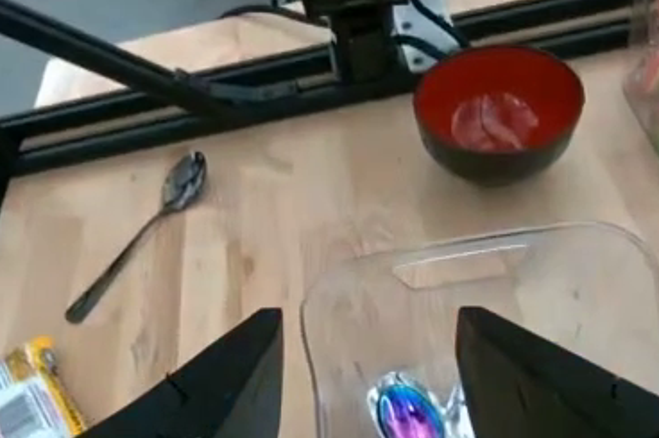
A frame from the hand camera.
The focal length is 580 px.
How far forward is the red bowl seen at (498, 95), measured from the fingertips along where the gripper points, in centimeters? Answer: 34.6 cm
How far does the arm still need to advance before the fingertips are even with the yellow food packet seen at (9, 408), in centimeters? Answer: 20.1 cm
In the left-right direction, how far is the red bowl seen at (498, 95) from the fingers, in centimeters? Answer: right by 12.8 cm
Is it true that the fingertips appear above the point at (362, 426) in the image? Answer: yes
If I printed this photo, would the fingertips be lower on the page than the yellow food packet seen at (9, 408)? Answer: no
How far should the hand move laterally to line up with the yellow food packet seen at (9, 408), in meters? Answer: left by 0.200 m
